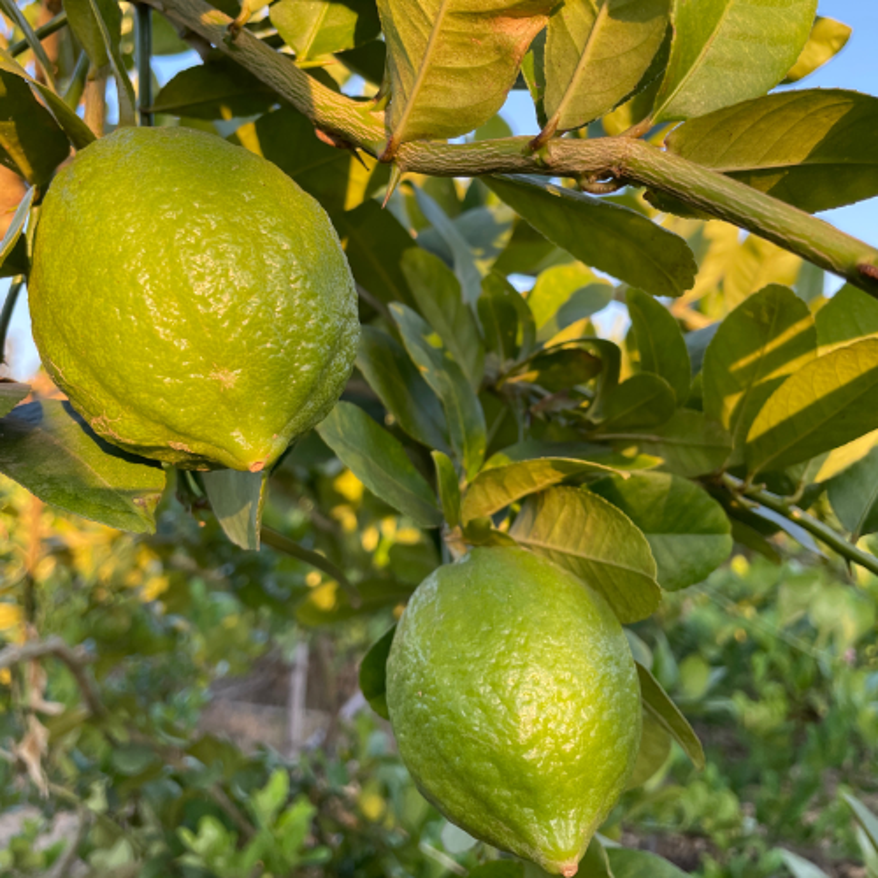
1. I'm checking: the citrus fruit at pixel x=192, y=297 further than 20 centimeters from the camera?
yes
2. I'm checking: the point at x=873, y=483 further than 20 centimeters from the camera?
yes
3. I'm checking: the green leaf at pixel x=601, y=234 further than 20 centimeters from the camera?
yes
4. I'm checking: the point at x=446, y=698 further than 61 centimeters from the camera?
no
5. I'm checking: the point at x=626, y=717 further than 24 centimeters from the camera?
yes
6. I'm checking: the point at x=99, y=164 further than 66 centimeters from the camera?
no
